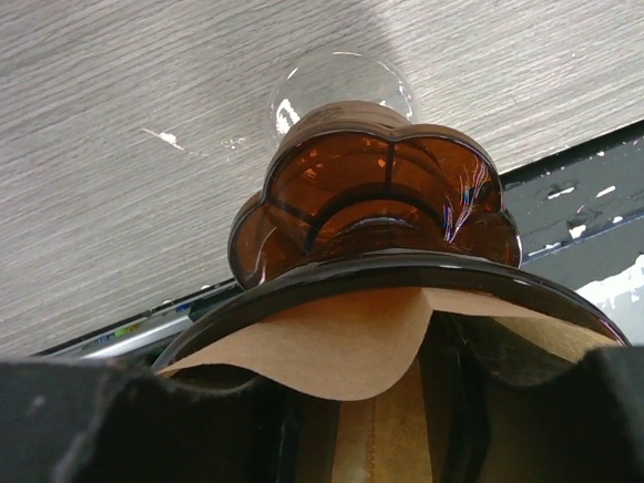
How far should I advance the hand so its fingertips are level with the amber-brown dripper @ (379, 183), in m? 0.020
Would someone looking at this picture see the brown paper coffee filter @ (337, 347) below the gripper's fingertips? yes
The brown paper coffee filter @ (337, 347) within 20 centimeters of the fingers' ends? yes
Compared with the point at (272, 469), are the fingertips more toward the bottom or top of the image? top
